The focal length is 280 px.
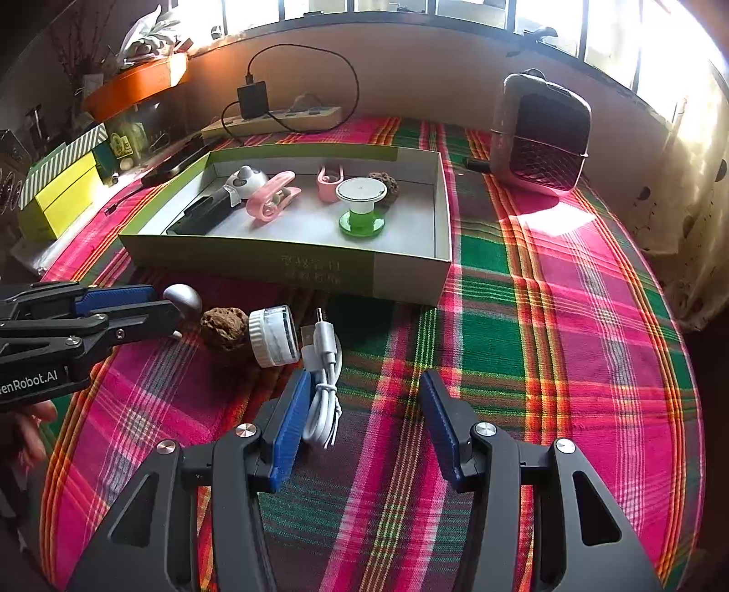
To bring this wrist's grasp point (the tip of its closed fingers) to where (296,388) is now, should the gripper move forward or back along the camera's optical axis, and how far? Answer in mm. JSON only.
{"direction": "back", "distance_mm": 28}

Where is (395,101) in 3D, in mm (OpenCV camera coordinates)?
(59, -370, 409)

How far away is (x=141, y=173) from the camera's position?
33.2 cm

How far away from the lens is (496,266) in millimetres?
178

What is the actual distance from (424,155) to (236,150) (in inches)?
7.38

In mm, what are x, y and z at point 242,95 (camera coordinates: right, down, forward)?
(-205, -357, 345)

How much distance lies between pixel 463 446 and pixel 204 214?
0.225 metres

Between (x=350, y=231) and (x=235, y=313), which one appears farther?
(x=350, y=231)

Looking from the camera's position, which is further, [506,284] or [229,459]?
[506,284]

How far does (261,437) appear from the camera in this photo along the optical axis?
0.073m

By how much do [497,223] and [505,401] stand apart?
0.155 m

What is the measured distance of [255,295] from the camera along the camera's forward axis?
16.1 centimetres

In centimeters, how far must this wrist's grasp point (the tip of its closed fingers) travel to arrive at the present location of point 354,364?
1.0

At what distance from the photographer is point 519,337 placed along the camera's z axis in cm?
14.2

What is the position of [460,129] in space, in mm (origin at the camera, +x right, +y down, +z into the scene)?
(174, -314, 405)

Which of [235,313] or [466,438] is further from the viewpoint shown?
[235,313]

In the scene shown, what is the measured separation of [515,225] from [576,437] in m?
0.175

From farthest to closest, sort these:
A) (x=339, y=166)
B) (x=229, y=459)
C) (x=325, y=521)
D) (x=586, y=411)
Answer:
(x=339, y=166) > (x=586, y=411) > (x=325, y=521) > (x=229, y=459)

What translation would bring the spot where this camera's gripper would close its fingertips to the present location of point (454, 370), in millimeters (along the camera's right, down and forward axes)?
(44, -4, 2)

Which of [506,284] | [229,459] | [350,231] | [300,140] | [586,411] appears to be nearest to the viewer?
[229,459]

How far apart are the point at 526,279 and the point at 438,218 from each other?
0.076 metres

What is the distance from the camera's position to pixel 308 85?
40.7 centimetres

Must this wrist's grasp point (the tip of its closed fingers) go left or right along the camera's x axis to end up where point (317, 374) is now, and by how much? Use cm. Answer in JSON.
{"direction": "left", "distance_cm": 2.1}

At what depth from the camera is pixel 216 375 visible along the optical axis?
128 millimetres

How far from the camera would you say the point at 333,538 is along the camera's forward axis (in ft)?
0.272

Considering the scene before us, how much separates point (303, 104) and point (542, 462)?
525mm

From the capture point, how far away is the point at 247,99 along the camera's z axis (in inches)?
13.82
